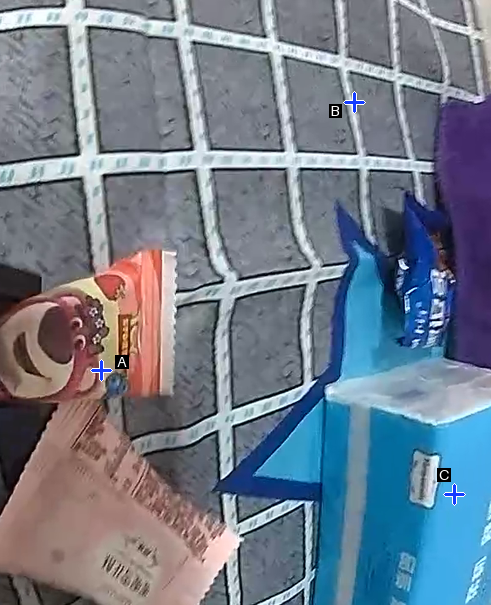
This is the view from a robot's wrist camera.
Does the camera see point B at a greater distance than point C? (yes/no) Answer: yes
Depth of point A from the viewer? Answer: ~114 mm
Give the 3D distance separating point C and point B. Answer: ~152 mm
